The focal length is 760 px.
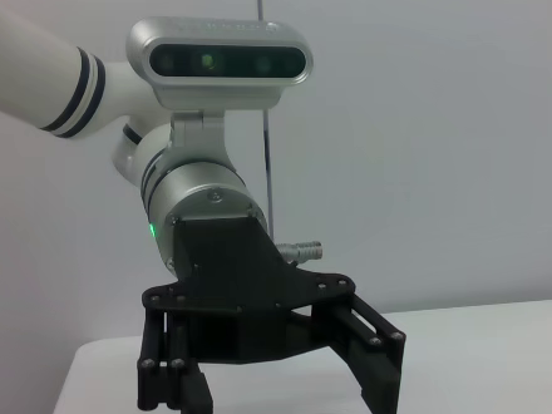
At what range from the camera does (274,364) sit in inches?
27.87

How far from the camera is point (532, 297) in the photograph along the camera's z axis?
873mm

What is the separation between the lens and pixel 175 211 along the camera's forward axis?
0.423m

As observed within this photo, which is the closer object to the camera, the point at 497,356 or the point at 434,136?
the point at 497,356

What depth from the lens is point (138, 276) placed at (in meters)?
0.814

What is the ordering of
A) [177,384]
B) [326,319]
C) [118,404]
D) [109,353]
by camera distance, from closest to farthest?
[177,384], [326,319], [118,404], [109,353]

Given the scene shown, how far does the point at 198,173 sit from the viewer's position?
1.452 feet

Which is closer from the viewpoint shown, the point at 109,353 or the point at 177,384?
the point at 177,384

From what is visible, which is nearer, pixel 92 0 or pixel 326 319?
pixel 326 319

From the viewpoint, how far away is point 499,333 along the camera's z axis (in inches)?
29.70

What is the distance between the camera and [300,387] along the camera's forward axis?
65.1 centimetres

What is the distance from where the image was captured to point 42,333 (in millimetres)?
812

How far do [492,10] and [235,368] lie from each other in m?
0.464

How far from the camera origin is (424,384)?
641mm

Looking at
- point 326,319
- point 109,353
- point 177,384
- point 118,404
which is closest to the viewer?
point 177,384

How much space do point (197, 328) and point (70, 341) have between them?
0.503m

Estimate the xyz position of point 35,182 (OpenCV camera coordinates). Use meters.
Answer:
(-0.242, -0.025, 0.787)

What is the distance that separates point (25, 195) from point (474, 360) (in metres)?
0.470

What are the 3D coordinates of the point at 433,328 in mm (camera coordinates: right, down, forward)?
(162, 125, 778)

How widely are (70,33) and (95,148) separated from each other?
4.60 inches

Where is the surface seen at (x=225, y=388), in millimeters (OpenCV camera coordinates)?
(-43, 156, 659)

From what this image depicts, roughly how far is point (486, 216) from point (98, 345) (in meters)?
0.443

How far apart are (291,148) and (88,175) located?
0.695ft
